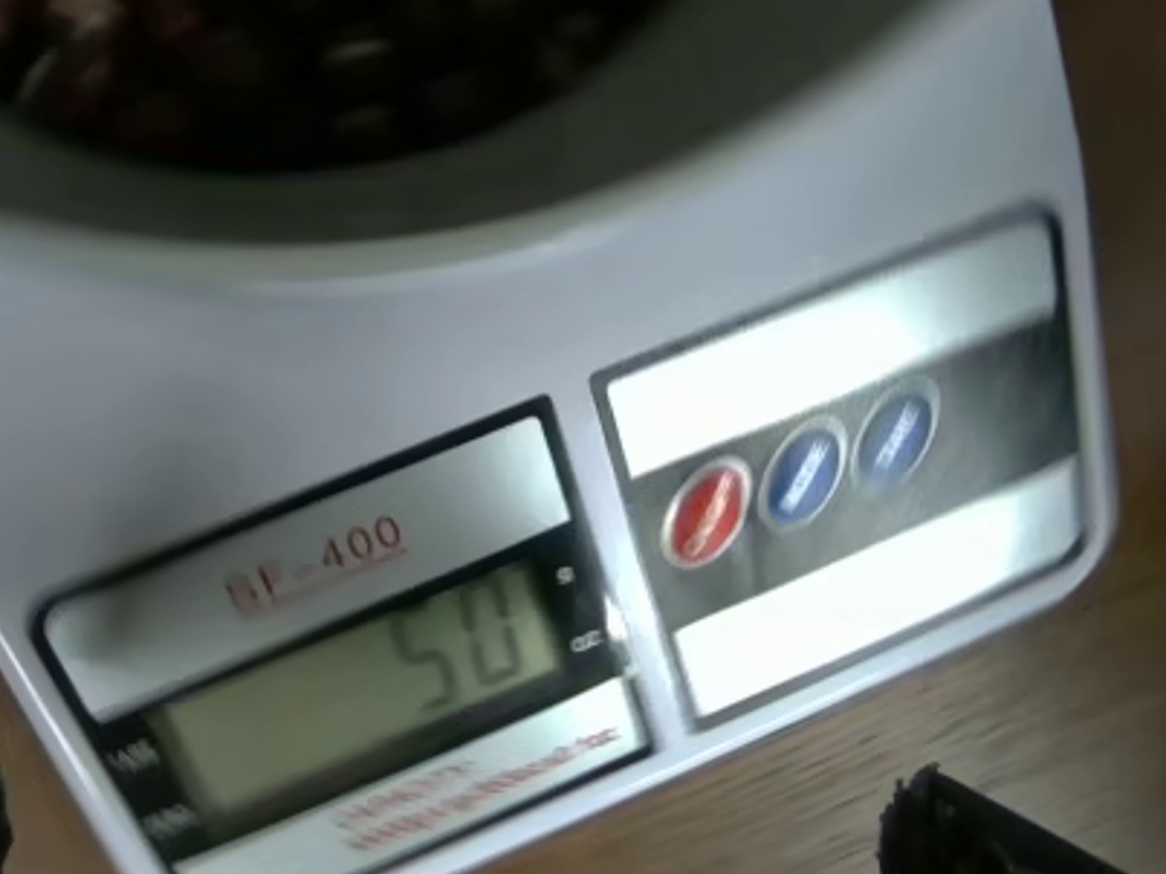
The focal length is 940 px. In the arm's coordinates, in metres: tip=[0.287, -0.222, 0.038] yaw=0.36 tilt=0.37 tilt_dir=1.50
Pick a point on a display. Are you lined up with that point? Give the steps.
Display: at (449, 652)
Spot straight below the gripper: (418, 711)
Error right in the picture ≈ 0.003 m
Error up in the picture ≈ 0.008 m
Picture right, in the arm's axes = (cos(yaw), sin(yaw)) = (cos(0.36), sin(0.36)) = (0.936, 0.352)
Picture up, in the arm's axes = (-sin(yaw), cos(yaw)) = (-0.352, 0.936)
Move = error right · picture right + error up · picture up = 0.003 · (0.936, 0.352) + 0.008 · (-0.352, 0.936) = (0.000, 0.009) m
New position = tip + move = (0.287, -0.222) + (0.000, 0.009) = (0.287, -0.213) m
Length of the move = √(0.000² + 0.009²) = 0.009 m
Lined up (within 0.02 m)? 0.009 < 0.02, so yes
